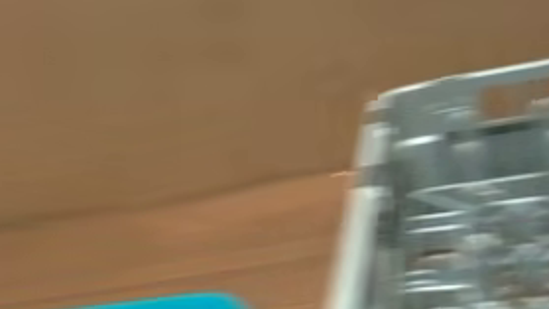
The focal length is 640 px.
[request] Give me the depth of the spot at (477, 95).
A: 0.141 m
B: 0.467 m
C: 0.256 m
D: 0.077 m
[reply] B
[request] Give me the depth of the spot at (331, 207).
A: 0.392 m
B: 0.565 m
[reply] B
[request] Give me the depth of the spot at (203, 142).
A: 1.014 m
B: 0.258 m
C: 0.643 m
D: 0.407 m
[reply] C
